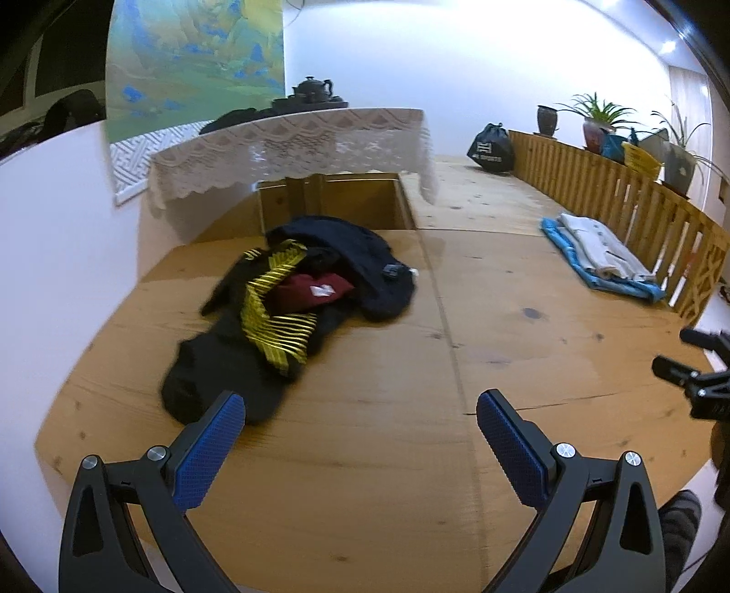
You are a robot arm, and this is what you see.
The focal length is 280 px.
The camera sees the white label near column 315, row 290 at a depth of 13.6 in.
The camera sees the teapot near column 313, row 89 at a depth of 24.5 in.
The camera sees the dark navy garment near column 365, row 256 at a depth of 17.8 in.
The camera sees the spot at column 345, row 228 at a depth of 18.1 in.
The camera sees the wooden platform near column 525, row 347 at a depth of 13.4 in.
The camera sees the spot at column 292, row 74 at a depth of 51.8 in.
